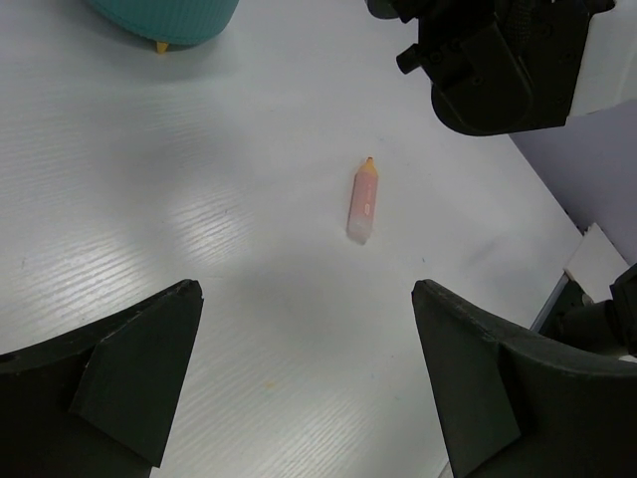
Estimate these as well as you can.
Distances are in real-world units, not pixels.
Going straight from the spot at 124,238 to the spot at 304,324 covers 14 centimeters.
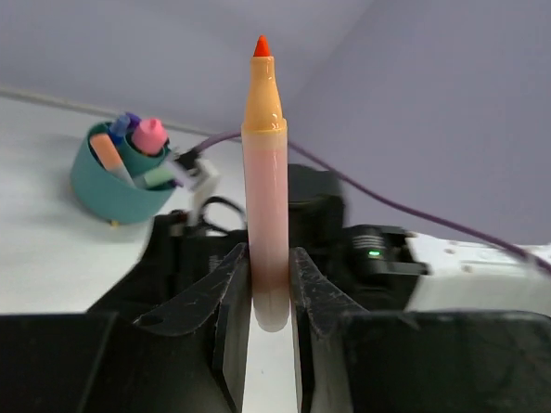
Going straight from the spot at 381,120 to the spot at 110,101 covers 60 centimeters.
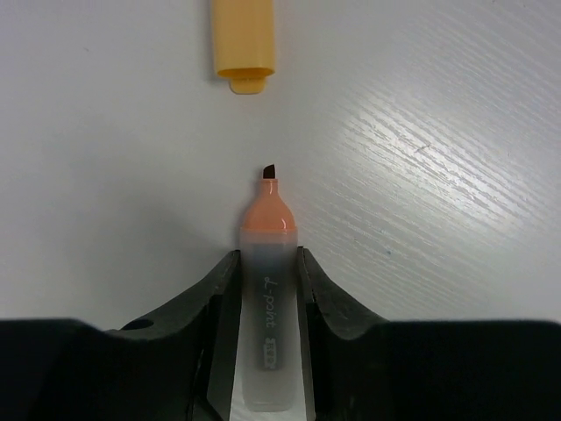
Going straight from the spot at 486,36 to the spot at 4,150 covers 21 centimeters.
